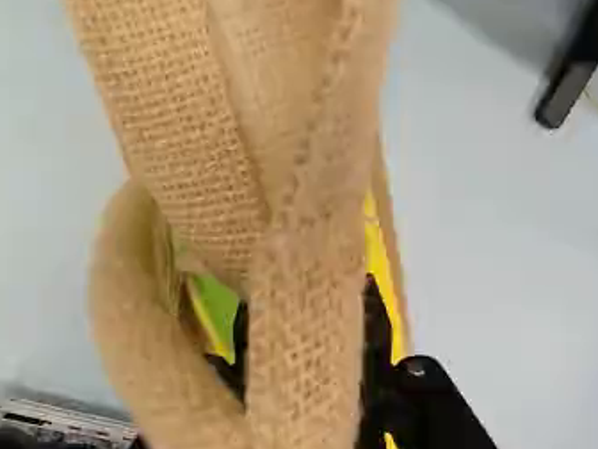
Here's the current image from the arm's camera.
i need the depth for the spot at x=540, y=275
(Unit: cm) 108.1 centimetres.
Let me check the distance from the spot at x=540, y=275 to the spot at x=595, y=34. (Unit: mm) 599 millimetres.
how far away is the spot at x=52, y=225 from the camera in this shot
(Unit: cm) 84.7 centimetres.
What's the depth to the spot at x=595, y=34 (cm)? 95.2 centimetres.
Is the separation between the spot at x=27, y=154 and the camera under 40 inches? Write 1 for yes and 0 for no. 1
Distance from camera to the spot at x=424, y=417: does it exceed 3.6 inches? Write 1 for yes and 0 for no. 1
